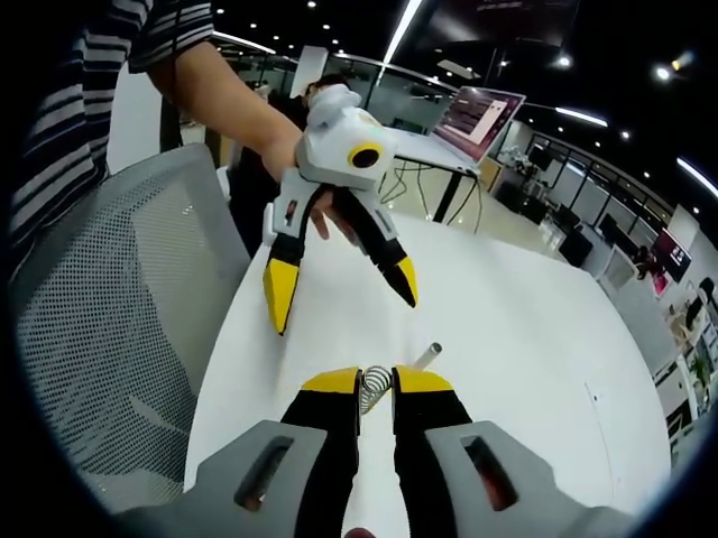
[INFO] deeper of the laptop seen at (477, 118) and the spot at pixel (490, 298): the laptop seen at (477, 118)
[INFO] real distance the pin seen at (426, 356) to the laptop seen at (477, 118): 25.2 inches
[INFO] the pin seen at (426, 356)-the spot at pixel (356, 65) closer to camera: the pin seen at (426, 356)
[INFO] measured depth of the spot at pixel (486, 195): 174.0 inches
